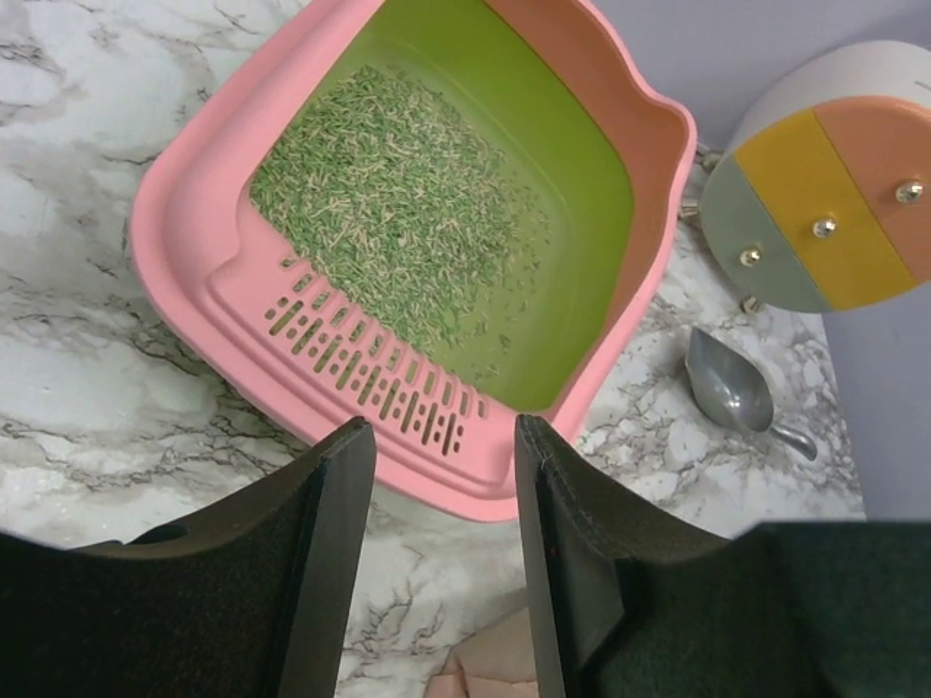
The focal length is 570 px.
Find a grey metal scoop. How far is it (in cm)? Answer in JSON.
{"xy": [729, 386], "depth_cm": 61.9}
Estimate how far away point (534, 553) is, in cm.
11.1
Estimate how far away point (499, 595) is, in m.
0.405
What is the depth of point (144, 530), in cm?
29.2
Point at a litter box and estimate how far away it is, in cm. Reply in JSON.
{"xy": [541, 79], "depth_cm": 46.4}
